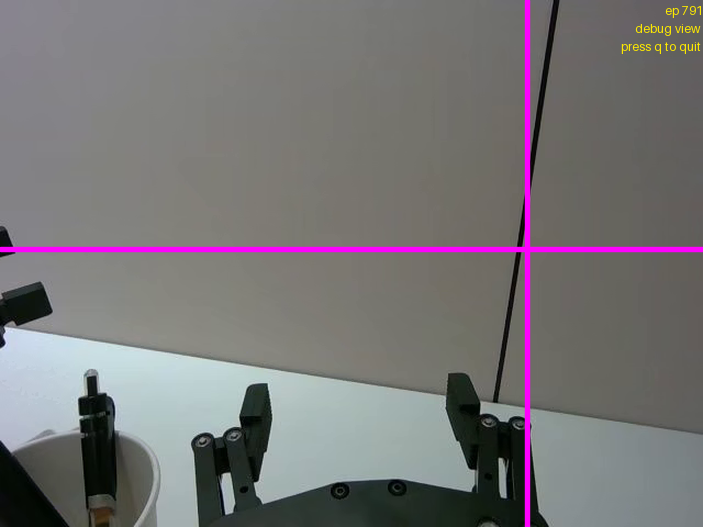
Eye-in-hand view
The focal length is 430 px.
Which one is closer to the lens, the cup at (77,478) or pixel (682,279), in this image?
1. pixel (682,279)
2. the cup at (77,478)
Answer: 2.
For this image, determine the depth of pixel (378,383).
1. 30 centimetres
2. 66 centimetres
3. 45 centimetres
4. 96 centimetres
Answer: 3.
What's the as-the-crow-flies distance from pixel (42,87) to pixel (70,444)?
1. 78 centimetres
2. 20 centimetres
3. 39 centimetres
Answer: 3.
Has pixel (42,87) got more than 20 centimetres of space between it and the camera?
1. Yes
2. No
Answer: 1.
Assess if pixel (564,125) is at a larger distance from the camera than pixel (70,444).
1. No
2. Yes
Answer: 2.
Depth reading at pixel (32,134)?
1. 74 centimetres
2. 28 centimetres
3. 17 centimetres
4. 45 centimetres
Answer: 4.
